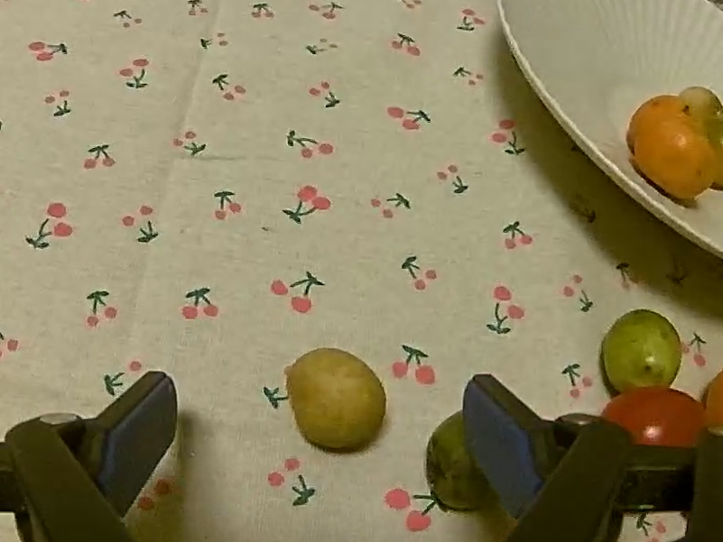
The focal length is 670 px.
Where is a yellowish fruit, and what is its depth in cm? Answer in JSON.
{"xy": [333, 398], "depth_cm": 16.8}
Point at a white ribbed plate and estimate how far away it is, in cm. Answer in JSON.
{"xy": [602, 17], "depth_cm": 30.9}
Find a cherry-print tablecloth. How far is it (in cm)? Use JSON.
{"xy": [60, 125], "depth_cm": 22.9}
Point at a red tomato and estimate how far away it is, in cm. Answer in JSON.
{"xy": [654, 416], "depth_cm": 16.6}
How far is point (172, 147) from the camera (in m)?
0.234
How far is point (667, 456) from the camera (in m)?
0.088
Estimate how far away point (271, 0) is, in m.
0.302
